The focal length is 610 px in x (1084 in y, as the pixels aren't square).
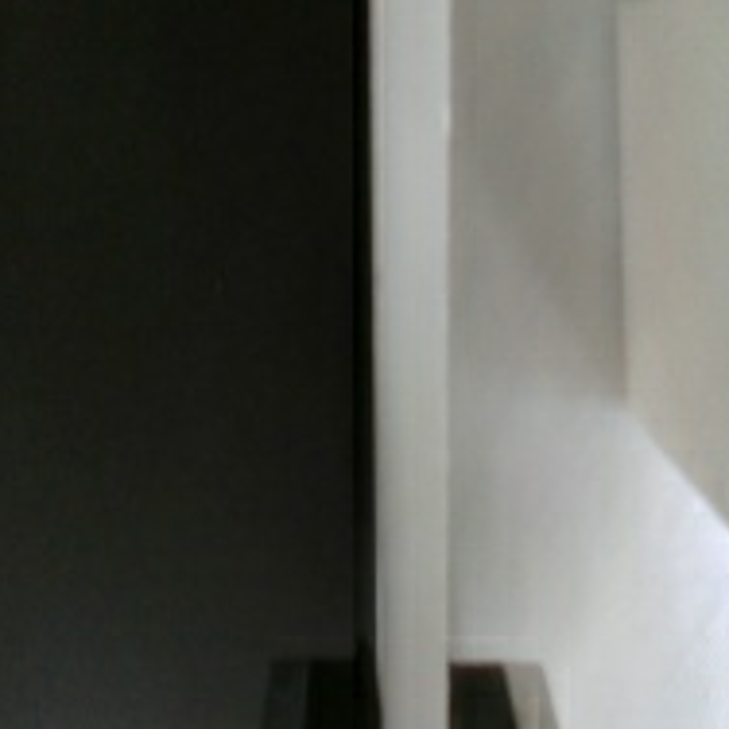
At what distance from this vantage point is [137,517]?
92mm

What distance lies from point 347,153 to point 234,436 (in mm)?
29

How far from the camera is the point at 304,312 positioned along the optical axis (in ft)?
0.292

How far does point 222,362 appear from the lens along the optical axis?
0.090m

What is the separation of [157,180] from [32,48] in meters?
0.019

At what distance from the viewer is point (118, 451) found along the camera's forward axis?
0.298ft

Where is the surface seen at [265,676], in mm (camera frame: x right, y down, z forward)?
(-16, 28, 96)

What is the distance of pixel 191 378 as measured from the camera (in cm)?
9.0

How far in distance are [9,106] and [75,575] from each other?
0.040 meters

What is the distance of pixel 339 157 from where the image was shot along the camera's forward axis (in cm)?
8.7

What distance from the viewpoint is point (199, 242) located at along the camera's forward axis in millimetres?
87

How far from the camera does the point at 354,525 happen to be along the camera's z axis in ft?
0.306

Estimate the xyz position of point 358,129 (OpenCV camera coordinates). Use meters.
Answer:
(-0.001, -0.019, 0.086)

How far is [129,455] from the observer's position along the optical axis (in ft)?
0.298

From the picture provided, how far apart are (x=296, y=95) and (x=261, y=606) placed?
4.4 cm

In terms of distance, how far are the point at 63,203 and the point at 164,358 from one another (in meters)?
0.018

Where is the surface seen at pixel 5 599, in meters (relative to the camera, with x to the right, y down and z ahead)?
(-0.055, 0.020, 0.094)

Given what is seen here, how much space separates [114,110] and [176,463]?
0.097 feet
